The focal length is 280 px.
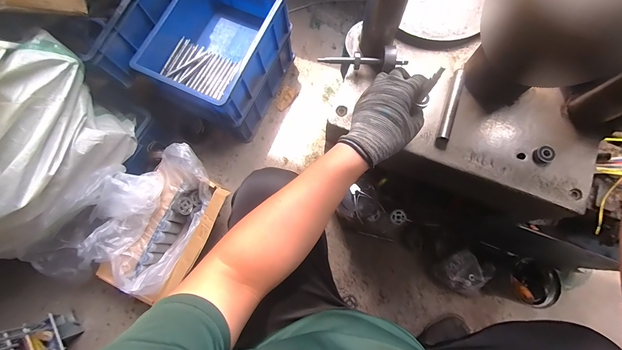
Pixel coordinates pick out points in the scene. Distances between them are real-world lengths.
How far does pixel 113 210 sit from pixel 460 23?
95.4 centimetres

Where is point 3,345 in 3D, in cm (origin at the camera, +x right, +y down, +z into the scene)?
(-68.5, 38.0, 63.1)

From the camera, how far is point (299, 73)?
41.03 inches

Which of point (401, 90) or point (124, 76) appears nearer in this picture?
point (401, 90)

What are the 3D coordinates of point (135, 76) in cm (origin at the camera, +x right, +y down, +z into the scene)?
(-49.1, -27.6, 79.2)

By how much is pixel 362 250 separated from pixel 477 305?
37.0cm

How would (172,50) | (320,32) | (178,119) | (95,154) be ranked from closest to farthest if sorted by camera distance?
(95,154)
(172,50)
(178,119)
(320,32)

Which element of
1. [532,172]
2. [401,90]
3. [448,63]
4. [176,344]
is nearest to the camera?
[176,344]

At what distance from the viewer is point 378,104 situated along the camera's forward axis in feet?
1.304

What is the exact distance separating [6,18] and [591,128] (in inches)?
43.27

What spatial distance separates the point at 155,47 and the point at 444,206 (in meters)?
0.952

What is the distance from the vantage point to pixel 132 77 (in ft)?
2.595

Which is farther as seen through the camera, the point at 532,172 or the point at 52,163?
the point at 52,163

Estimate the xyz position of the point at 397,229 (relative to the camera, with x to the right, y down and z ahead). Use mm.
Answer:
(268, 169, 880)

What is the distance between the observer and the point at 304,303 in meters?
0.465

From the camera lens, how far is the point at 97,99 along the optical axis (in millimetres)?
806

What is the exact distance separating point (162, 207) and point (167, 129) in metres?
0.265

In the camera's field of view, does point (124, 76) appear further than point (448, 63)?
Yes

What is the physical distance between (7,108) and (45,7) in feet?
0.693

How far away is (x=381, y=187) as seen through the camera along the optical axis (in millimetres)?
902

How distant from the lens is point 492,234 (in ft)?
2.689

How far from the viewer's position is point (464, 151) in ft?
1.639

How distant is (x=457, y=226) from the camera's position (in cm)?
84.5
